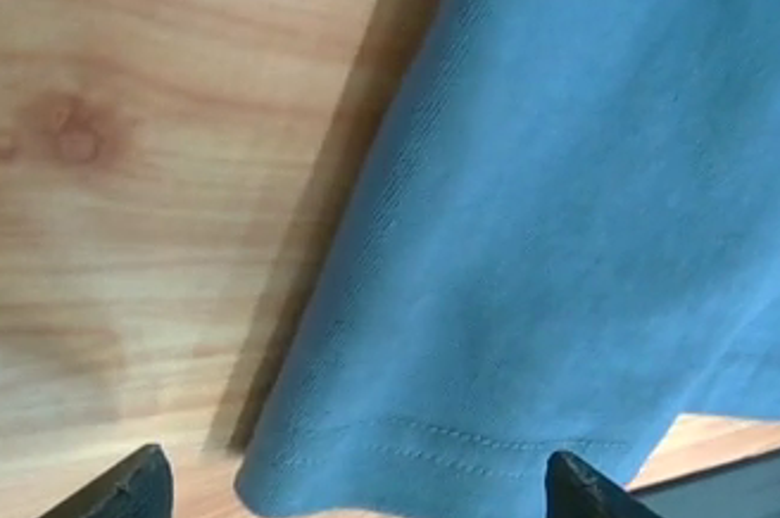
### How far does the cloth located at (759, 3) sit to either side of the jaws in mm? Roughly is fine. Digits only. Positive means right.
+68

### Tool tip moves 110 millimetres along its heading. Still short of the cloth afterwards?
Nope.

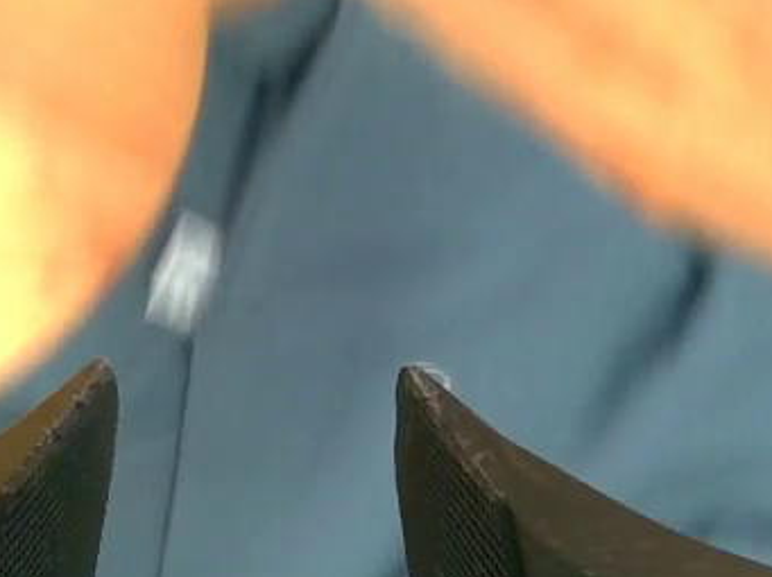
### How far does the blue-grey cloth located at (404, 225) sit to either side of the jaws in mm? Roughly is fine. Digits only. Count right as positive.
+52

### Tool tip moves 70 millimetres along its heading. Still short of the blue-grey cloth located at (404, 225) afterwards?
Yep.

